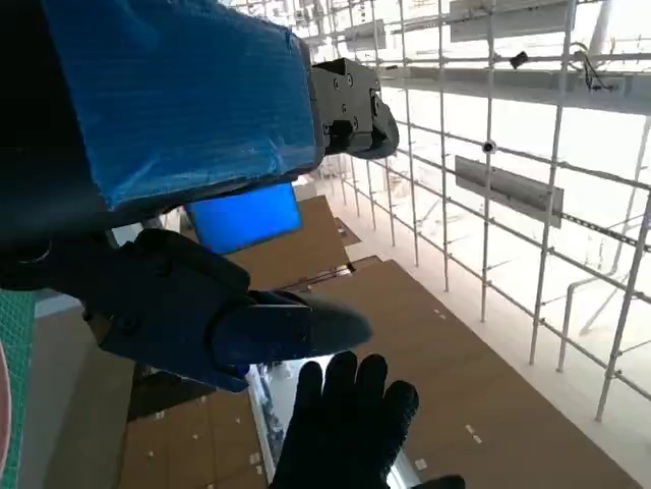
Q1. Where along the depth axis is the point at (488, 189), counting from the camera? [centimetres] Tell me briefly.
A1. The point at (488, 189) sits 323cm from the camera.

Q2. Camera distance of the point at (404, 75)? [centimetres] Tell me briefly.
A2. From the lens, the point at (404, 75) is about 371cm away.

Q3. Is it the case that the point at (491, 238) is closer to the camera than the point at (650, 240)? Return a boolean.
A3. False

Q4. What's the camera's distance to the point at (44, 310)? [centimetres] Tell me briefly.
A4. The estimated depth of the point at (44, 310) from the camera is 132cm.

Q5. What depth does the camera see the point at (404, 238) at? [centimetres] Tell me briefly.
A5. From the viewpoint of this photo, the point at (404, 238) is 483cm away.

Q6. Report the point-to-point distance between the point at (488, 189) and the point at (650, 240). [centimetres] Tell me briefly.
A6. Measured point to point, the point at (488, 189) and the point at (650, 240) are 119cm apart.

